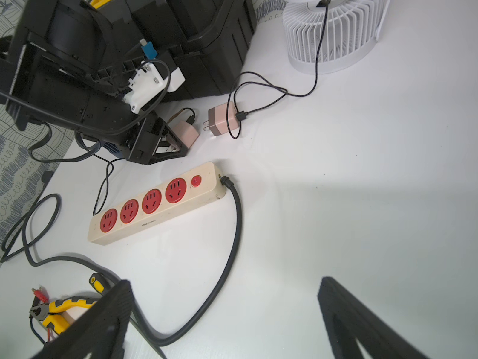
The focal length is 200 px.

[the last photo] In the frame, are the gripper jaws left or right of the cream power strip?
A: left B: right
B
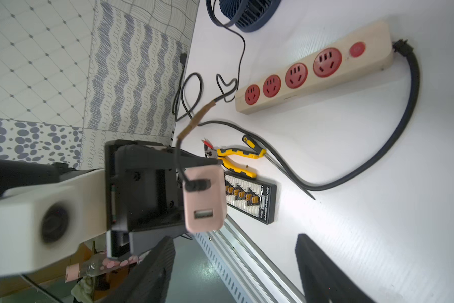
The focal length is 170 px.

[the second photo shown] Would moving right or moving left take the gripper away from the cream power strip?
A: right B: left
B
